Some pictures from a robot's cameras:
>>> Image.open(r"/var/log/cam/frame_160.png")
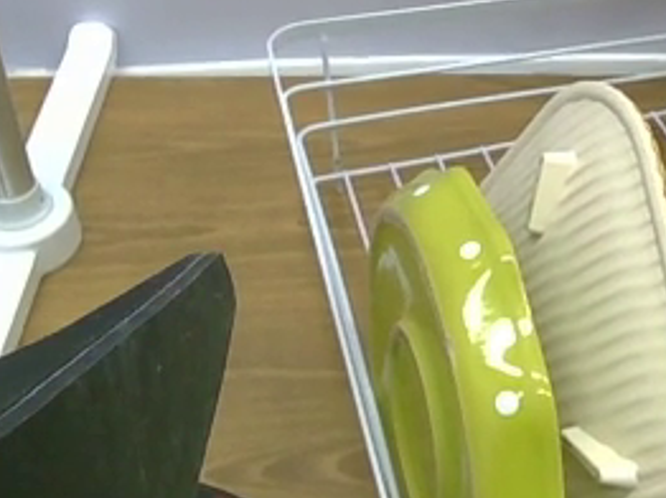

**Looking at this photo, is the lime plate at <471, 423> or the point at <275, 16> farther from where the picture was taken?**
Farther: the point at <275, 16>

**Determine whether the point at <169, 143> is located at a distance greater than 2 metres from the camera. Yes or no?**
no

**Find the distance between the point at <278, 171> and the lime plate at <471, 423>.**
~0.374 metres

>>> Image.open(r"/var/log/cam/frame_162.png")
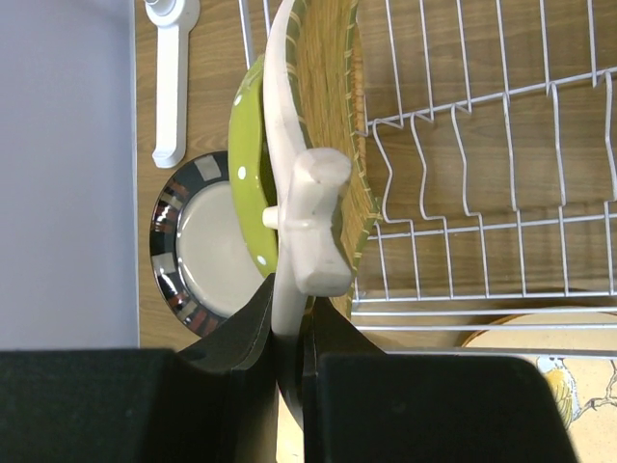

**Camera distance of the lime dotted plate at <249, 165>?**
Around 0.204 metres.

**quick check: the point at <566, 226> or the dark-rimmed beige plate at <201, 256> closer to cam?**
The point at <566, 226>.

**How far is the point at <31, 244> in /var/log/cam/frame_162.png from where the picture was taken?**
Its depth is about 0.428 metres.

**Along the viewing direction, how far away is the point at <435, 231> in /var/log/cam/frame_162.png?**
Looks like 0.361 metres.

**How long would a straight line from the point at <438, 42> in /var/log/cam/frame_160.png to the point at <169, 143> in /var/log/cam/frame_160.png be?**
0.208 metres

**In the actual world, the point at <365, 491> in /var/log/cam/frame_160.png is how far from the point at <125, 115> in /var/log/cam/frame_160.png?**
I get 0.328 metres.

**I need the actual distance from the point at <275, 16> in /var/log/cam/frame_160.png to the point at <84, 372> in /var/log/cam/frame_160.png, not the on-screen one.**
approx 0.635 metres

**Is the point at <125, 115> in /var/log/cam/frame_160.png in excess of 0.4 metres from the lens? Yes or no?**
yes

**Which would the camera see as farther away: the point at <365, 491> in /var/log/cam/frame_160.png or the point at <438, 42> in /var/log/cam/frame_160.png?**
The point at <438, 42> in /var/log/cam/frame_160.png sits farther back.

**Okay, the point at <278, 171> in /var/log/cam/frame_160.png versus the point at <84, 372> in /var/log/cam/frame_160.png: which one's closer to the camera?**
The point at <84, 372> in /var/log/cam/frame_160.png is in front.

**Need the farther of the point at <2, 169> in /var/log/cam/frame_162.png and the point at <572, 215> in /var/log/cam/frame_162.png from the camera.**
the point at <2, 169> in /var/log/cam/frame_162.png

